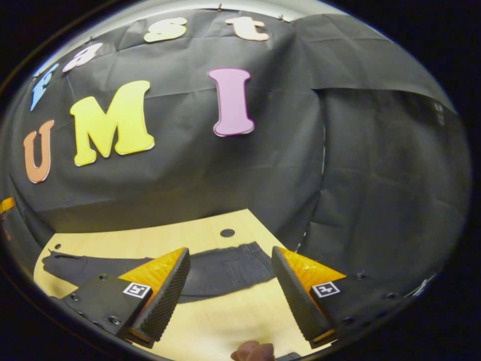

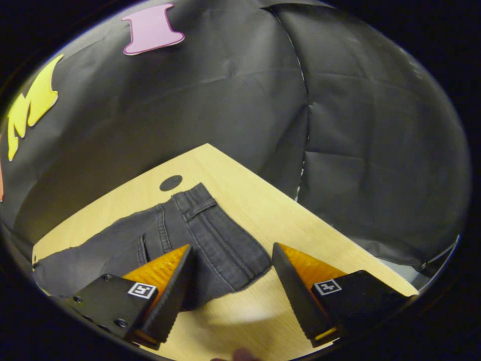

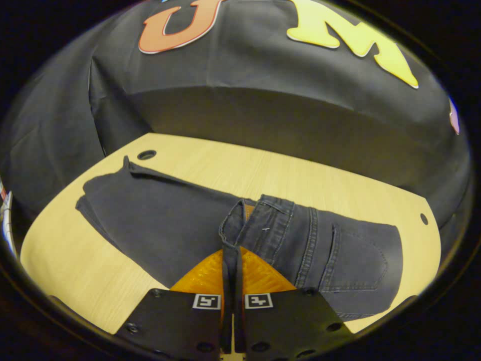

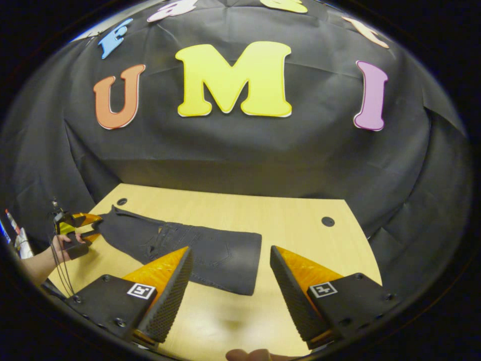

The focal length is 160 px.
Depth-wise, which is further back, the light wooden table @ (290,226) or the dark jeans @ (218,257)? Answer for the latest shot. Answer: The light wooden table
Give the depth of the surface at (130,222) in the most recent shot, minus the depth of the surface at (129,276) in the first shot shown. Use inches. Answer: 16.7 inches
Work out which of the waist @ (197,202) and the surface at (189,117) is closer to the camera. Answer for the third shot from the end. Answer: The waist @ (197,202)
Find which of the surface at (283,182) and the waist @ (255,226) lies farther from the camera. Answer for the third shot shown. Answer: The surface at (283,182)
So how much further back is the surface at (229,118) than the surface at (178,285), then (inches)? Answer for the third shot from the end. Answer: 13.3 inches
